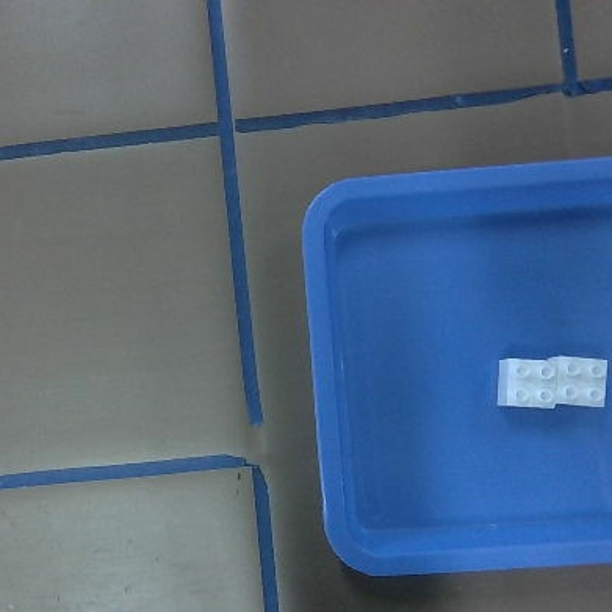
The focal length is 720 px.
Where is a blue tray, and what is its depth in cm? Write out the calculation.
Pixel: (442, 274)
Edges: (505, 167), (530, 565)
Apparent span = sqrt((530 - 505)^2 + (565 - 167)^2) = 399 px
Real span: about 26.3 cm
Depth = focal length * real span / apparent span = 720 * 26.3 / 399 = 47.5 cm
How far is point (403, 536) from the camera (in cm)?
50.1
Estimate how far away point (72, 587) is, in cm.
51.7
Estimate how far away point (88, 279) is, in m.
0.53
